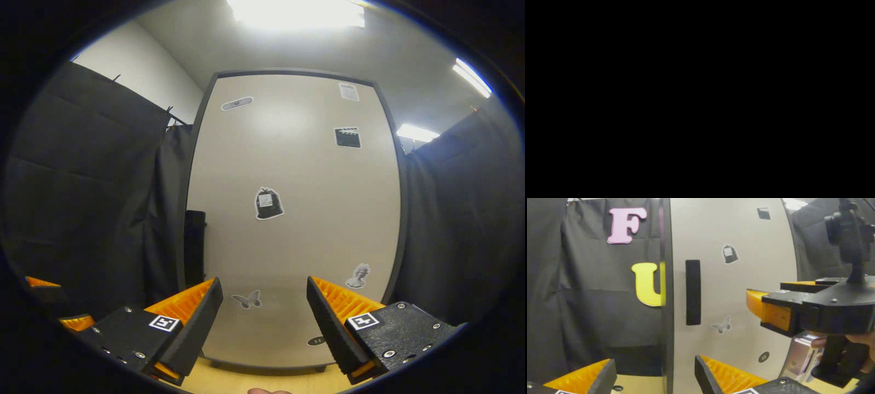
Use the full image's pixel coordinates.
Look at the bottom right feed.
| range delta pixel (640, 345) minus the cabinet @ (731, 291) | 55.0 cm |
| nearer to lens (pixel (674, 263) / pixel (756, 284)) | Pixel (674, 263) |
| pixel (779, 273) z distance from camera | 51.6 cm |
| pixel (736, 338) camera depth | 50.6 cm |
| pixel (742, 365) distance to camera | 52.2 cm |
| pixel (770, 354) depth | 54.7 cm |
